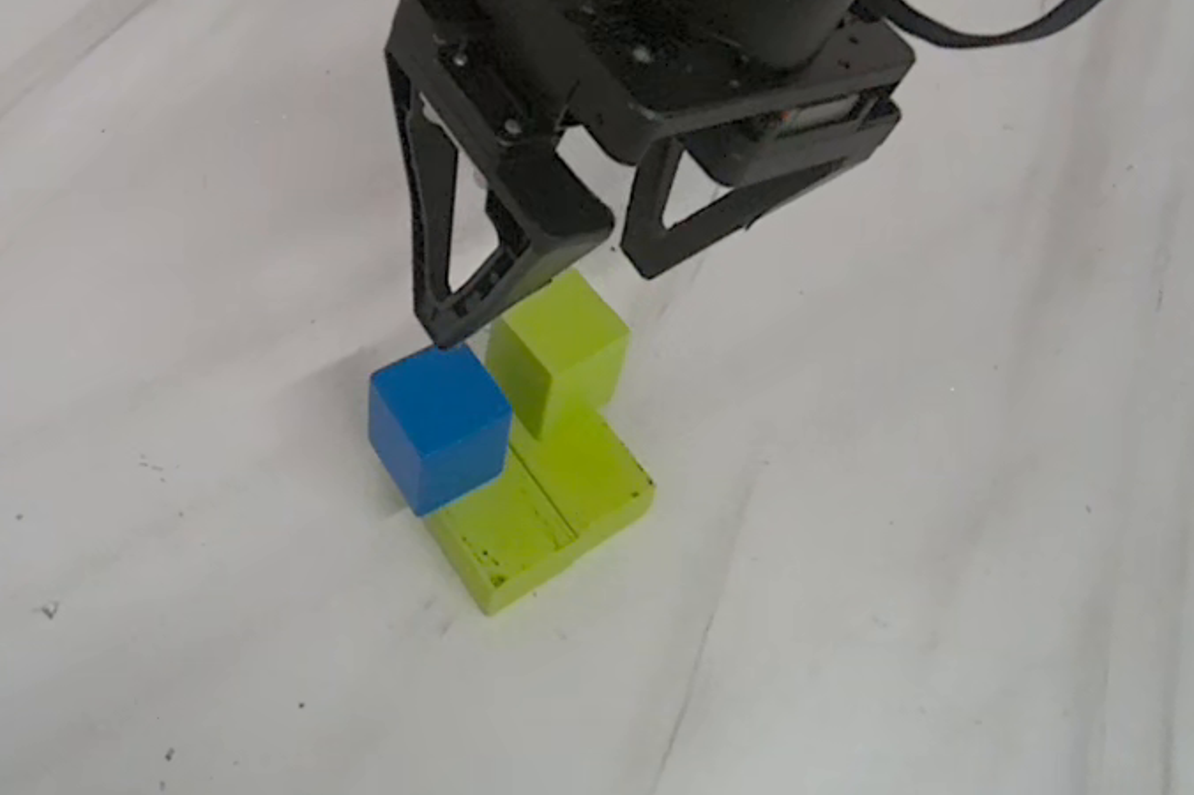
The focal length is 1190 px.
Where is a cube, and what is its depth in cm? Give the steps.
Pixel: (437, 400)
Opposite edges: (406, 360), (474, 487)
Apparent size = sqrt((474 - 406)^2 + (487 - 360)^2) = 144 px
Physical size ≈ 3.9 cm
Distance = focal length * physical size / apparent size = 1190 * 3.9 / 144 = 32.2 cm
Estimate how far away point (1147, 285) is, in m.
0.432
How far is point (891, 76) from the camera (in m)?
0.286
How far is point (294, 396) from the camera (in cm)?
37.5
